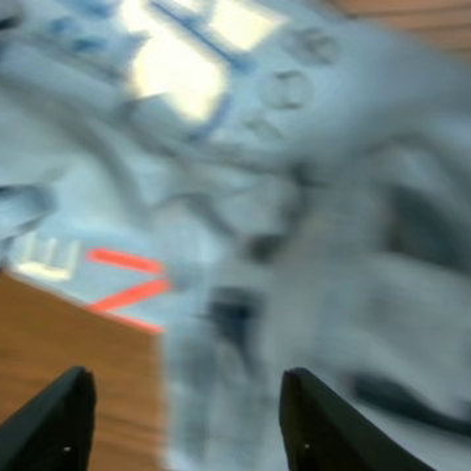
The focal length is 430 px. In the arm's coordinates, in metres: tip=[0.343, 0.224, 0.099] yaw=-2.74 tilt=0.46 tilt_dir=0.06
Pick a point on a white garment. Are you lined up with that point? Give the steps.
White garment: at (336, 79)
Going straight down, the gripper lands at: (290, 251)
Error right in the picture ≈ 0.013 m
Error up in the picture ≈ 0.072 m
Picture right, in the arm's axes = (cos(yaw), sin(yaw)) = (cos(-2.74), sin(-2.74)) = (-0.920, -0.391)
Picture up, in the arm's axes = (-sin(yaw), cos(yaw)) = (0.391, -0.920)
Move = error right × picture right + error up × picture up = 0.013 × (-0.920, -0.391) + 0.072 × (0.391, -0.920) = (0.016, -0.071) m
New position = tip + move = (0.343, 0.224) + (0.016, -0.071) = (0.359, 0.153) m
Distance to move = √(0.016² + (-0.071)²) = 0.073 m
Lined up (within 0.02 m)? 0.073 ≥ 0.02, so no
